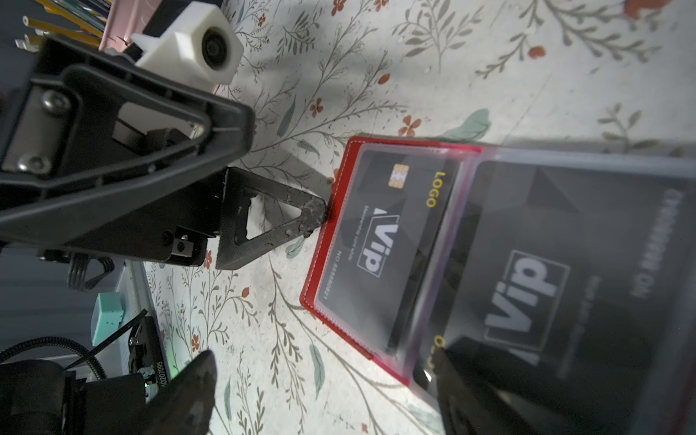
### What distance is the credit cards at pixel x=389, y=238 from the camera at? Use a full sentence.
Along the camera's viewing axis, the credit cards at pixel x=389, y=238 is 0.127 meters out.

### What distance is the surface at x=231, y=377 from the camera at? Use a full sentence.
Along the camera's viewing axis, the surface at x=231, y=377 is 0.206 meters out.

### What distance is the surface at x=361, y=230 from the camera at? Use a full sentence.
Along the camera's viewing axis, the surface at x=361, y=230 is 0.139 meters out.

